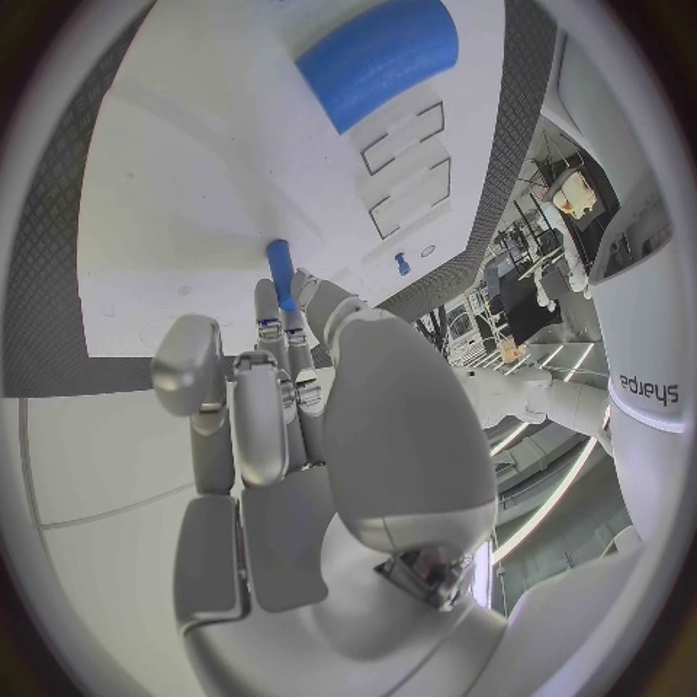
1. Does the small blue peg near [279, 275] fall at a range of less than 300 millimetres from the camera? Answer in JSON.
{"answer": true}
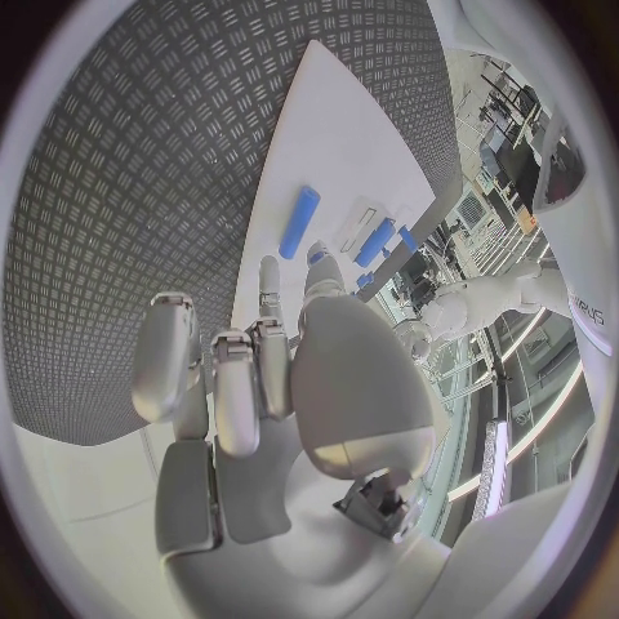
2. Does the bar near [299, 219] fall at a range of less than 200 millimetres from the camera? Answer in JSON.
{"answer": true}
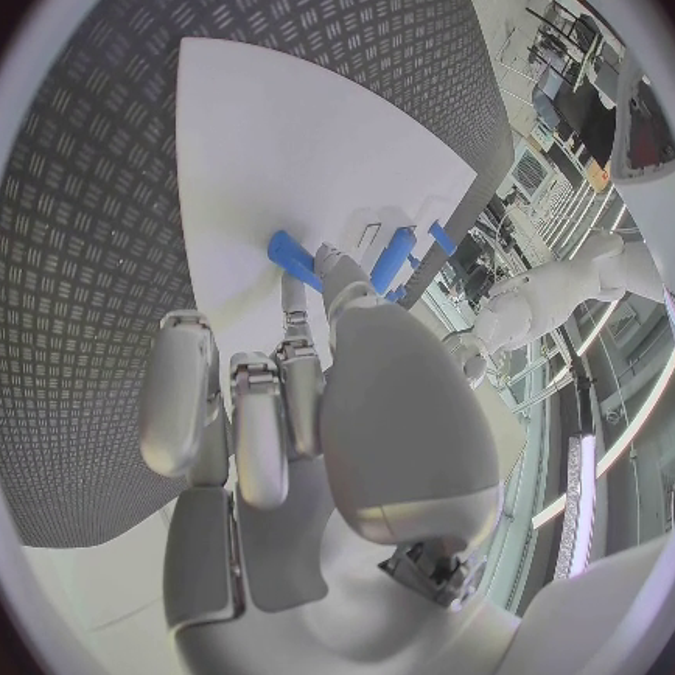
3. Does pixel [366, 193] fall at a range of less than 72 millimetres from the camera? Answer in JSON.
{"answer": false}
